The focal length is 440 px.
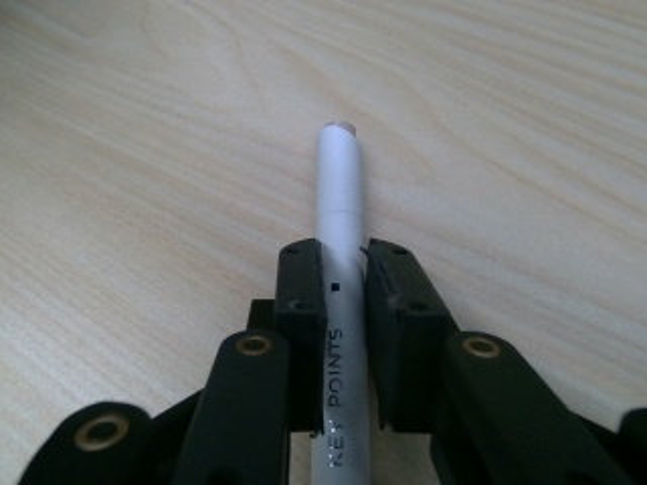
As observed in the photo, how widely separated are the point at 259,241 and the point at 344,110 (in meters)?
0.05

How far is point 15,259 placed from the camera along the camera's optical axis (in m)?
0.12

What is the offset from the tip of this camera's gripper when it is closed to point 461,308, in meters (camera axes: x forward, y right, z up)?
(0.002, 0.033, -0.010)

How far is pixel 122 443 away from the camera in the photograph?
53mm

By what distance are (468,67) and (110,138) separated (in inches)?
4.55

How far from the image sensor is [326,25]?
149mm

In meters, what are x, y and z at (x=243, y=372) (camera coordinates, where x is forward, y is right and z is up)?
(0.062, -0.011, -0.019)

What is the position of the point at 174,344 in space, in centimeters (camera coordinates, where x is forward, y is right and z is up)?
(11.2, -3.9, -2.6)

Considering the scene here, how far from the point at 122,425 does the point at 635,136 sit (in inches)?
5.91

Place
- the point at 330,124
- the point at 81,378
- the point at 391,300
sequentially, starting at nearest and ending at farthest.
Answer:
1. the point at 391,300
2. the point at 81,378
3. the point at 330,124

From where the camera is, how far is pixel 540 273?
0.12 m

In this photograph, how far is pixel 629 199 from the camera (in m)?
0.12

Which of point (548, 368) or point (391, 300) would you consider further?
point (548, 368)

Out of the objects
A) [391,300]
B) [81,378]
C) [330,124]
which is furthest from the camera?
[330,124]

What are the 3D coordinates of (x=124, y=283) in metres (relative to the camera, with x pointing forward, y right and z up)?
(0.117, -0.055, -0.011)

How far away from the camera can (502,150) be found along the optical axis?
0.13 m

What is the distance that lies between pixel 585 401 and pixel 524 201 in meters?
0.05

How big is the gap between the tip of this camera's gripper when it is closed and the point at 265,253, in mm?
20

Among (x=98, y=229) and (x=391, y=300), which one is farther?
(x=98, y=229)

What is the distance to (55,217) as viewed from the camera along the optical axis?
0.409ft

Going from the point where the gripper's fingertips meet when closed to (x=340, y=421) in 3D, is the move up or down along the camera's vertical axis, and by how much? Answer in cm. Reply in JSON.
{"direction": "down", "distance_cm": 2.7}

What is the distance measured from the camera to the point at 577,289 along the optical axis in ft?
0.38

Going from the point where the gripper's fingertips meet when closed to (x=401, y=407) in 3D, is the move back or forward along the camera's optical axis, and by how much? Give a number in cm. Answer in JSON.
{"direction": "back", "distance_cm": 3.7}

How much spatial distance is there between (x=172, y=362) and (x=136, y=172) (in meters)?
0.06

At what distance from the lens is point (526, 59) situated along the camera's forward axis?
0.469 ft

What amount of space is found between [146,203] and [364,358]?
79 millimetres

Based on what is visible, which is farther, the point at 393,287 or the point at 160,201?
the point at 160,201
